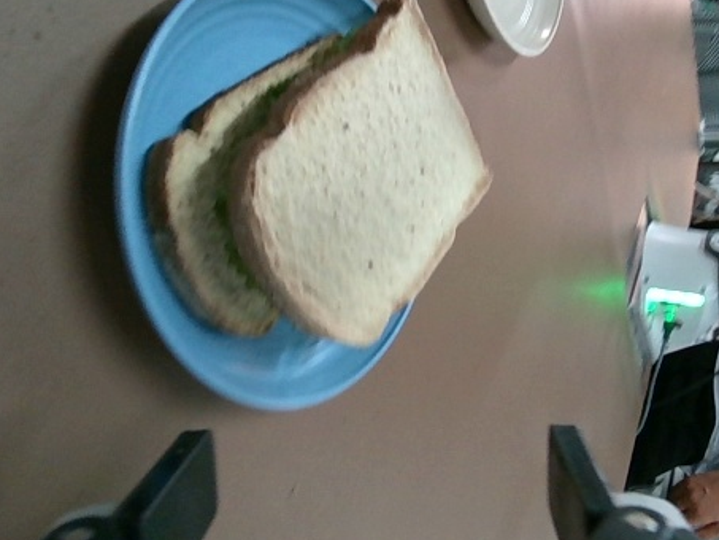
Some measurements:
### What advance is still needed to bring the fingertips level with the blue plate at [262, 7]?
Looks like 12.8 cm.

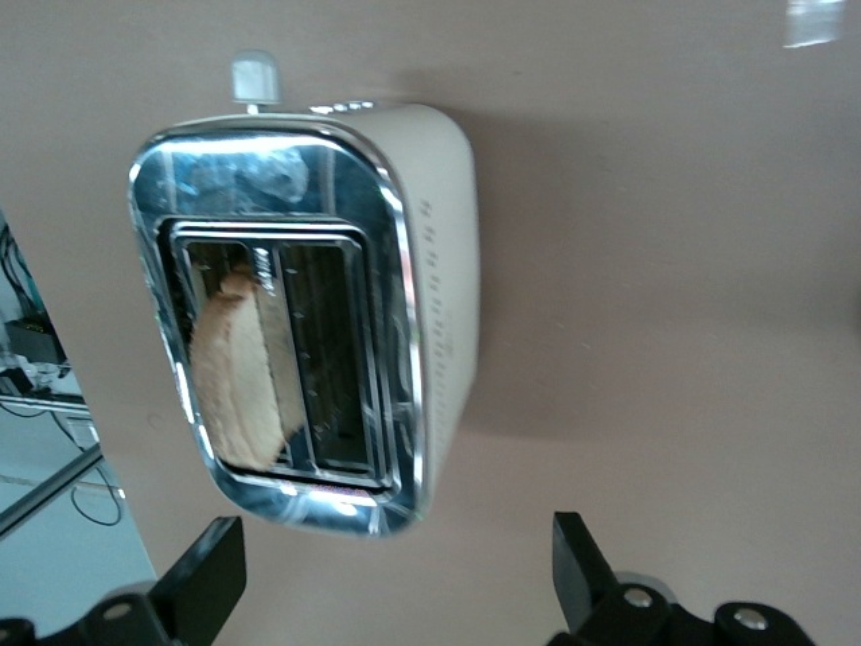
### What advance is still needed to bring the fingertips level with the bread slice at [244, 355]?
Looks like 9.4 cm.

